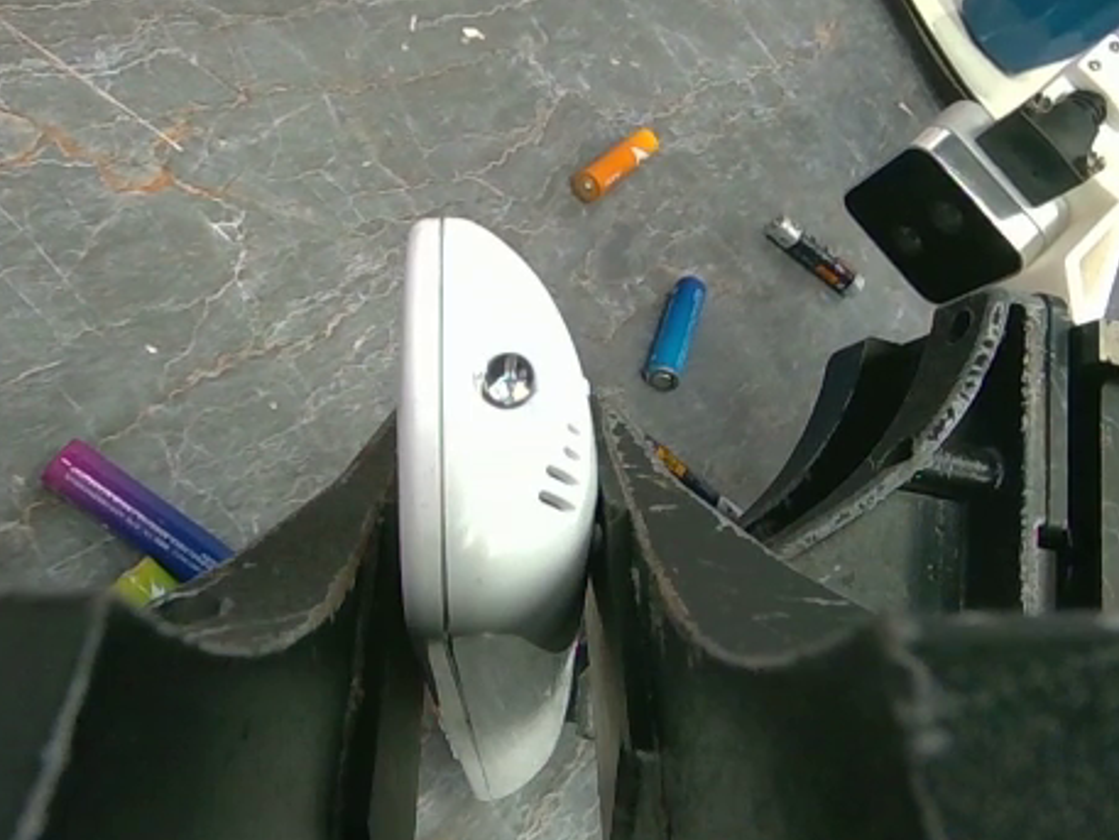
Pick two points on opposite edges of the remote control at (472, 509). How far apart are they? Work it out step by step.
Physical size ≈ 1.9 cm
Opposite edges: (397, 509), (593, 509)
Size in the image = 593 - 397 = 196 px
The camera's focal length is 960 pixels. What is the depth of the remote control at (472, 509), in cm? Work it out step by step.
Distance from the camera = focal length * physical size / size in the image = 960 * 1.9 / 196 = 9.3 cm
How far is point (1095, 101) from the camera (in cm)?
22.6
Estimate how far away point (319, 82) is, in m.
0.28
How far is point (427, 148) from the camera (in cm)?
28.7
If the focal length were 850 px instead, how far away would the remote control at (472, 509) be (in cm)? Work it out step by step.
Distance from the camera = focal length * physical size / size in the image = 850 * 1.9 / 196 = 8.2 cm
